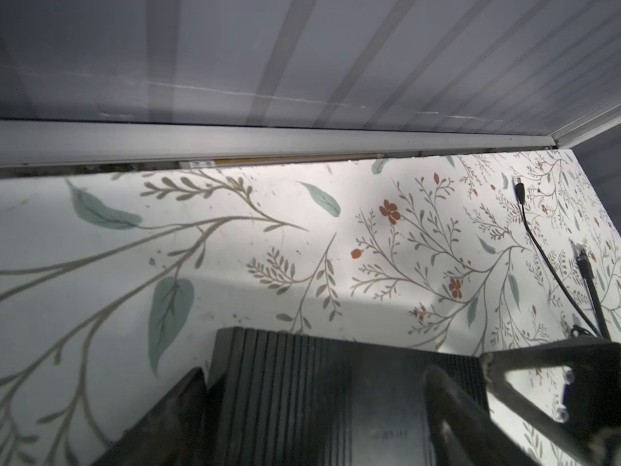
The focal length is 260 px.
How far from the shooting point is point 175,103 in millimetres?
146

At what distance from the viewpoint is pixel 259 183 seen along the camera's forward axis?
0.475 ft

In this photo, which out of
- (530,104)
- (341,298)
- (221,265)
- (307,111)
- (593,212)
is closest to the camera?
(221,265)

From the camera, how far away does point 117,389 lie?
0.091m

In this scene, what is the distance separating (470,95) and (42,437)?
355 mm

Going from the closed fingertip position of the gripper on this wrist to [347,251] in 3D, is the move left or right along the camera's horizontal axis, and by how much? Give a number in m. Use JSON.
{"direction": "right", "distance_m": 0.022}

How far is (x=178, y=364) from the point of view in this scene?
101 mm

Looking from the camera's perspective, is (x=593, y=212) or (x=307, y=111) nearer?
(x=307, y=111)

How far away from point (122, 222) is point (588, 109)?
0.736 meters

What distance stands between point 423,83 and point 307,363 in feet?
0.717

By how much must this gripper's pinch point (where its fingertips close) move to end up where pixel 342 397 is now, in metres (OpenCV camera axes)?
(0.012, 0.008, 0.007)

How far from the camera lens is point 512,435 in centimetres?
17.7

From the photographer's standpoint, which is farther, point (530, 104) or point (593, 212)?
point (593, 212)

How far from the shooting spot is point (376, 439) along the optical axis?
0.100 meters

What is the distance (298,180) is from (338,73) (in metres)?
0.073

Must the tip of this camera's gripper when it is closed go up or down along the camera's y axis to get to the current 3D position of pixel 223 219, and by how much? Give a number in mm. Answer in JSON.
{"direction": "up", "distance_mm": 57}

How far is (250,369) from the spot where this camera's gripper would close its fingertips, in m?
0.023

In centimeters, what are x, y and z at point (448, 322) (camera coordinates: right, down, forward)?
(9.8, 5.9, 18.3)

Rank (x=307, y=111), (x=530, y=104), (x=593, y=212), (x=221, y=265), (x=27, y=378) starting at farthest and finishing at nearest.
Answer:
(x=593, y=212) > (x=530, y=104) > (x=307, y=111) > (x=221, y=265) > (x=27, y=378)

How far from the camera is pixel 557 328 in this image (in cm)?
25.8

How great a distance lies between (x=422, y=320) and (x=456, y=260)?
0.068 metres

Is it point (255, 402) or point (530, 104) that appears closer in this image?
point (255, 402)

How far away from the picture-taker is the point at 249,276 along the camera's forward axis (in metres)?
0.126

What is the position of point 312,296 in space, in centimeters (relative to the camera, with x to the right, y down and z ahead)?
(0.1, 3.1, 13.8)

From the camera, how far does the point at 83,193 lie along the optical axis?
0.104 meters

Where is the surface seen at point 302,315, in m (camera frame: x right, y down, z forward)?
(-0.004, 0.039, 0.132)

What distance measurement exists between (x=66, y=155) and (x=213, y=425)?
11.4 cm
